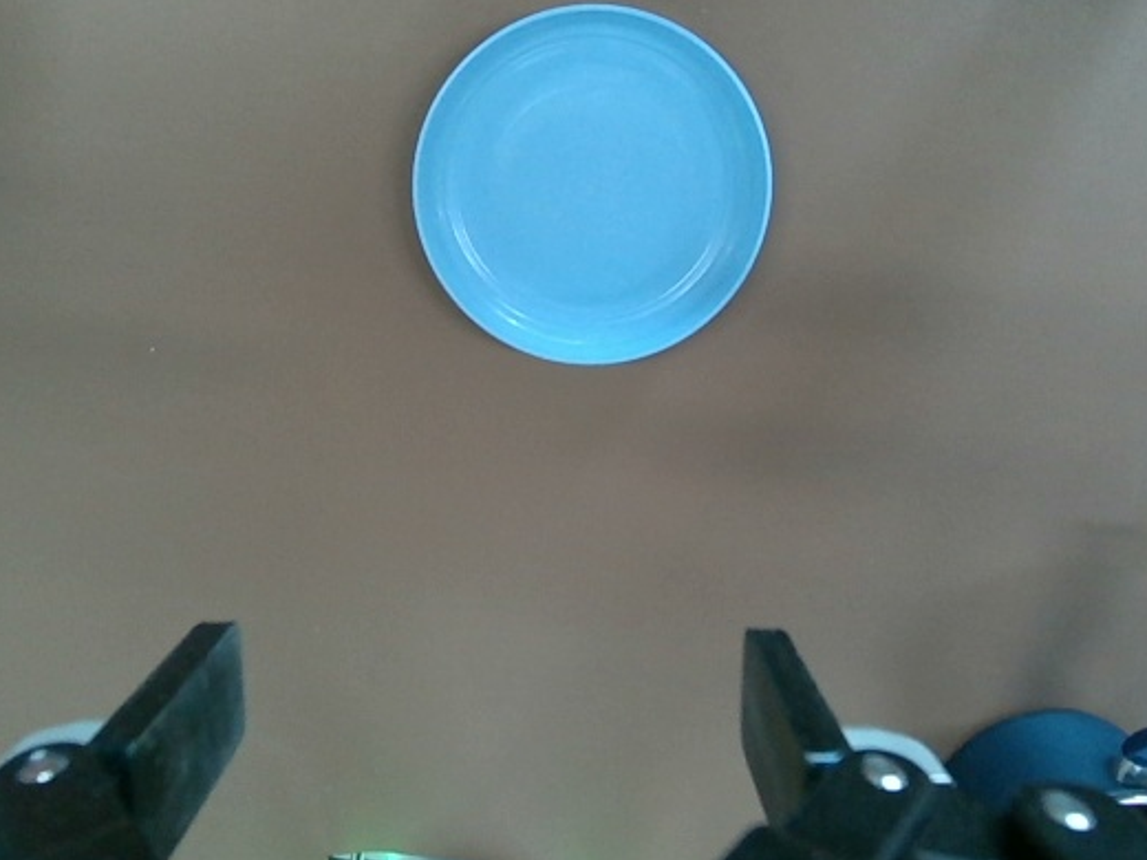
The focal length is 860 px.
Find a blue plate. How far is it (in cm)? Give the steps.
Pixel: (592, 159)
Endpoints: (592, 5), (592, 362)
Apparent span = 362 - 5 = 357 px
True span ~ 19.9 cm
Distance = focal length * true span / apparent span = 860 * 19.9 / 357 = 47.9 cm
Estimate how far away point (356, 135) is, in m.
0.486
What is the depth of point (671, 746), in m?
0.614
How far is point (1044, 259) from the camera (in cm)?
50.2
